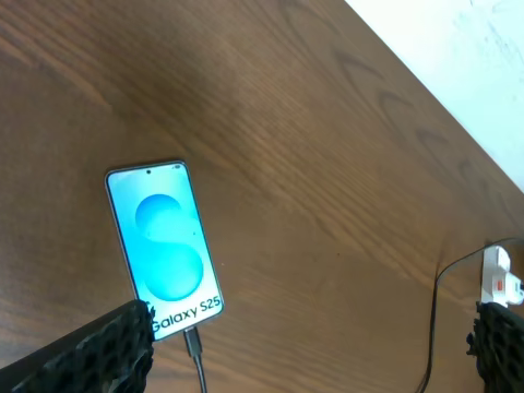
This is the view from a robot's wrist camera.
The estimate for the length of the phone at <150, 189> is 14.6 centimetres.
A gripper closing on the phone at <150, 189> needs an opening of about 6.6 centimetres.
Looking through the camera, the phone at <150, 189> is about 30.5 centimetres away.
